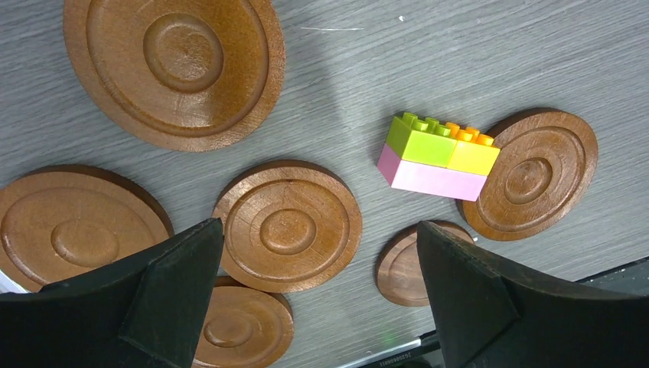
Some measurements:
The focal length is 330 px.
teleop check: sideways distance from claw to the coaster located at (177, 60)?
(a) left: 7.8 centimeters
(b) right: 7.8 centimeters

(a)

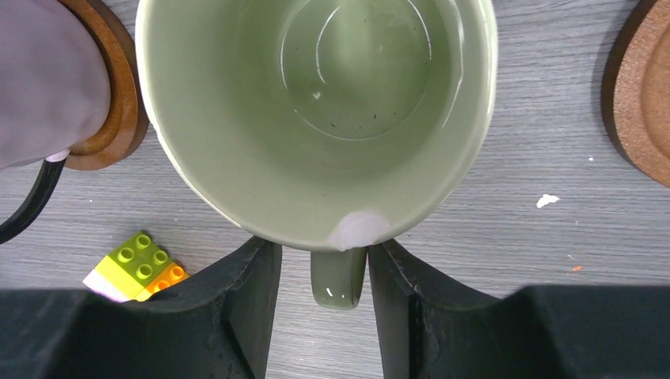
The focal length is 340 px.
teleop check: sideways distance from claw to the coaster located at (114, 141)?
(a) left: 12.6 centimeters
(b) right: 12.6 centimeters

(a)

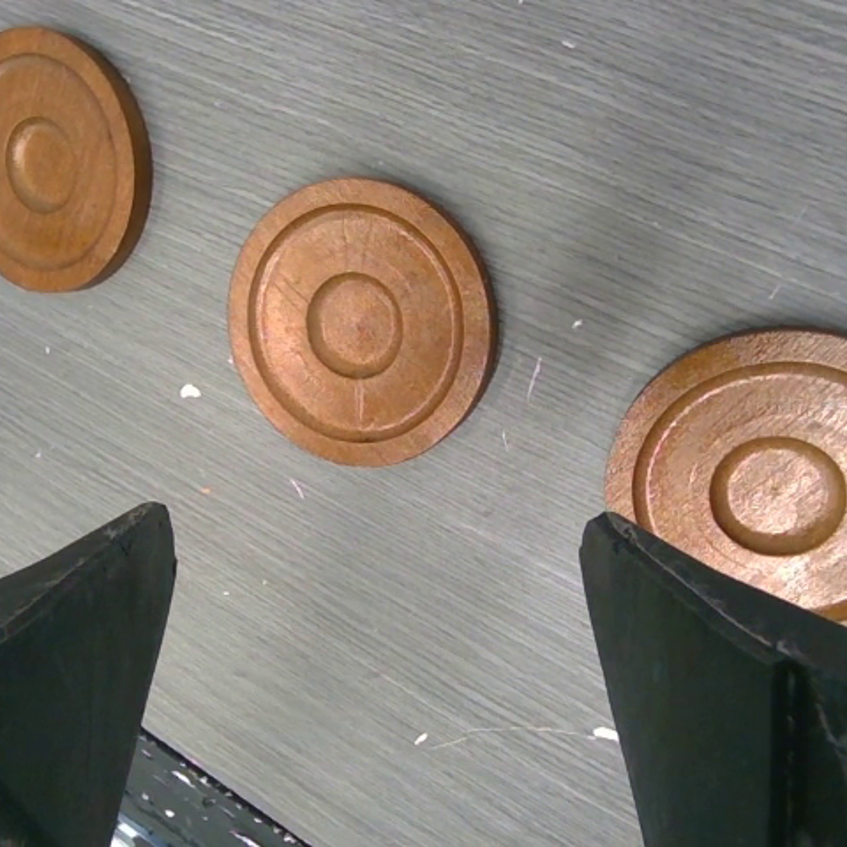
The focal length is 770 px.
teleop check: sideways distance from claw to the ringed coaster located at (793, 463)?
(a) right: 13.3 centimeters
(b) left: 13.3 centimeters

(a)

